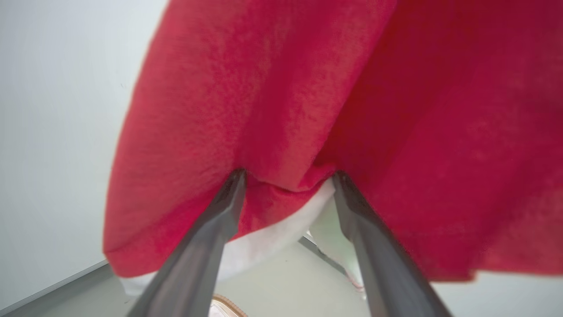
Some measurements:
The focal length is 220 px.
further back: the point at column 85, row 123 or the point at column 480, row 283	the point at column 480, row 283
the point at column 89, row 157 z distance from camera	42.1 cm
the point at column 76, row 280 camera distance	54.1 cm
the point at column 96, row 108 vs the point at column 235, row 289 closest	the point at column 96, row 108
the point at column 71, row 279 distance from viewpoint	50.6 cm
the point at column 76, row 280 to the point at column 71, row 279 straight line	4.6 cm
